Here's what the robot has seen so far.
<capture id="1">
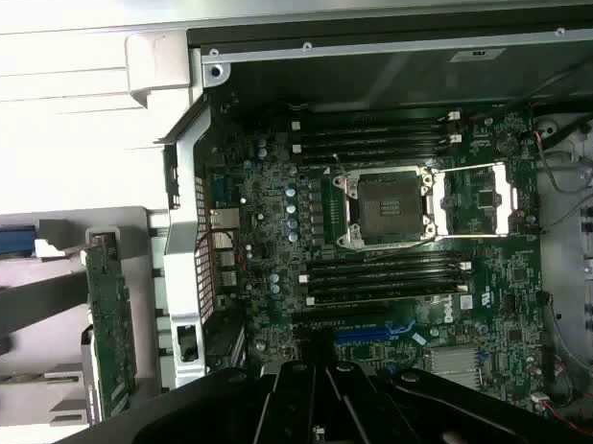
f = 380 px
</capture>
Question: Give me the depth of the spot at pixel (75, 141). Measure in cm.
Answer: 36.6 cm

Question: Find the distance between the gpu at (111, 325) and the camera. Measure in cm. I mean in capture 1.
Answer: 31.2 cm

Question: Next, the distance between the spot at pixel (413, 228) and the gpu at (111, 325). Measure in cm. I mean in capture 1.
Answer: 28.0 cm

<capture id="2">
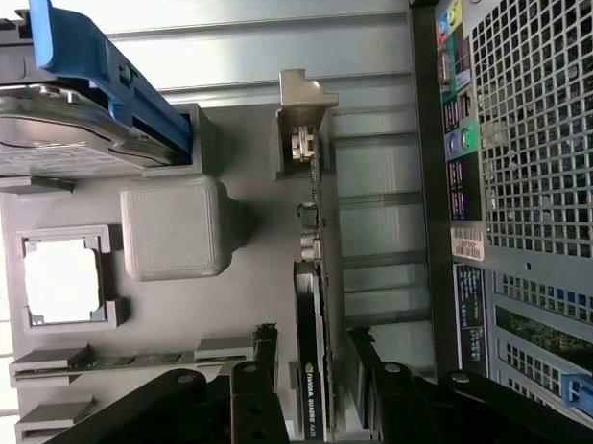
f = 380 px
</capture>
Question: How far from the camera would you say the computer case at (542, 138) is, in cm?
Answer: 15.4 cm

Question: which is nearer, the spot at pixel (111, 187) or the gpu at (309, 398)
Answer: the gpu at (309, 398)

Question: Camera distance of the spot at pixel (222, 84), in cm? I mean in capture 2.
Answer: 25.0 cm

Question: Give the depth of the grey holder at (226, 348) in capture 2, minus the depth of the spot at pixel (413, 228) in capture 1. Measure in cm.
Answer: -13.0 cm

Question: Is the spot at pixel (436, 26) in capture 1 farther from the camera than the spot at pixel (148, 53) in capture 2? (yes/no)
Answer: no

